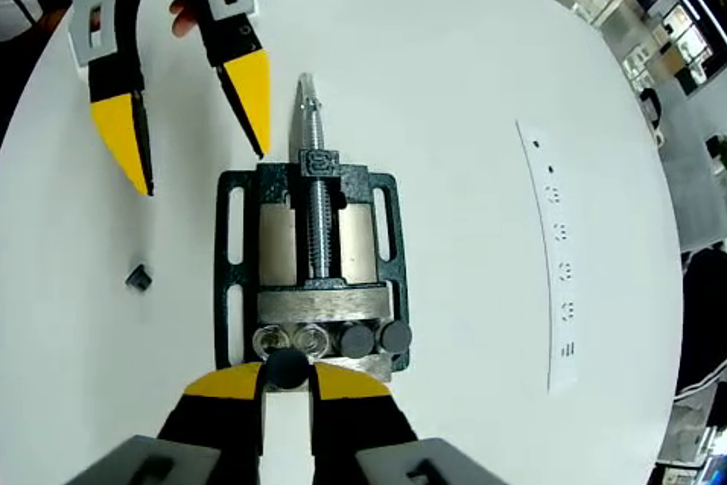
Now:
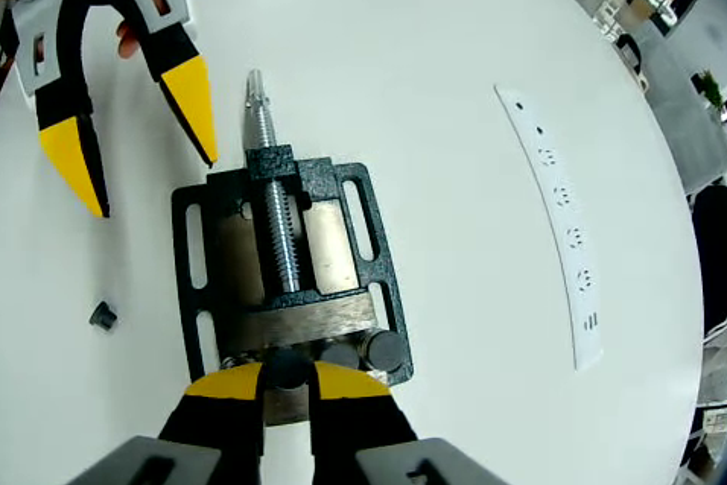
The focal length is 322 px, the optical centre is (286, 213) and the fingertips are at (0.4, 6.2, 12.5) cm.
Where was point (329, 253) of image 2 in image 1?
[356, 249]
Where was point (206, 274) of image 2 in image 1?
[242, 252]
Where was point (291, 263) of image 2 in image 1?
[325, 253]
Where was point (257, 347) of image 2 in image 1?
[287, 321]
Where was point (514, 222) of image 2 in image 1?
[514, 249]
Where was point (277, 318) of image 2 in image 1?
[307, 298]
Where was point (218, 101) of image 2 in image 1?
[275, 97]
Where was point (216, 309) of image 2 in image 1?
[248, 285]
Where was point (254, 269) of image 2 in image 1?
[290, 254]
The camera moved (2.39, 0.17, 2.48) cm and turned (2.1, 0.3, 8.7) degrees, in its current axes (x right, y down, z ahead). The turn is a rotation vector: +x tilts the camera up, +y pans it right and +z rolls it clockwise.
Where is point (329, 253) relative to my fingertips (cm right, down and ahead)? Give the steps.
In image 1: (356, 249)
Lens distortion: small
With the camera's turn undone = (356, 249) rotated by (-2.1, -0.3, -8.7) degrees = (360, 250)
Shift in x = 360 − 329 = 31 px
Pixels from centre = 360 − 286 = 74 px
Depth = (focal length × move right − pixels from centre × move ahead) ÷ shift = (322 × 2.39 − 74 × 2.48) ÷ 31 = (769.58 − 183.52) ÷ 31 = 586.06 ÷ 31 = 18.9 cm
Right of the camera = (x − centre x) × depth ÷ focal length = (329 − 286) × 18.9 ÷ 322 = 2.5 cm
Down from the camera = (y − centre y) × depth ÷ focal length = (253 − 213) × 18.9 ÷ 322 = 2.3 cm
Offset = (right, down, depth) − fingertips = (2.5, 2.3, 18.9) − (0.4, 6.2, 12.5) = (2.1, -3.9, 6.4) cm
Between the fingers? no
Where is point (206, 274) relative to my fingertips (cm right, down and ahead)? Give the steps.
In image 1: (242, 252)
Lens distortion: too large to triangulate
Depth ≈ 19.9 cm
Right of the camera ≈ -5.2 cm
Down from the camera ≈ 3.9 cm
Offset = (right, down, depth) − fingertips = (-5.2, 3.9, 19.9) − (0.4, 6.2, 12.5) = (-5.6, -2.3, 7.4) cm
Between the fingers? no
